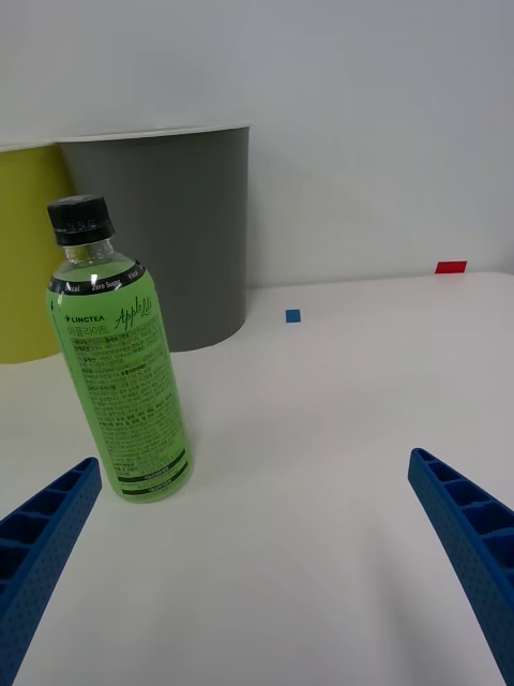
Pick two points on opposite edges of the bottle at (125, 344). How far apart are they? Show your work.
Physical size ≈ 6.0 cm
Edge pixels: (66, 362), (165, 333)
Size in the image = √((165 − 66)² + (362 − 333)²) = 103 px
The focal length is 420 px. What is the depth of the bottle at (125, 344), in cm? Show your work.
Depth = focal length × physical size ÷ size in the image = 420 × 6.0 ÷ 103 = 24.5 cm
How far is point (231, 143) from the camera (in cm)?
40.4
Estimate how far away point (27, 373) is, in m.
0.475
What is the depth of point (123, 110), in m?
0.527
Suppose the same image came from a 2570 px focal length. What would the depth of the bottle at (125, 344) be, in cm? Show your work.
Depth = focal length × physical size ÷ size in the image = 2570 × 6.0 ÷ 103 = 149.7 cm
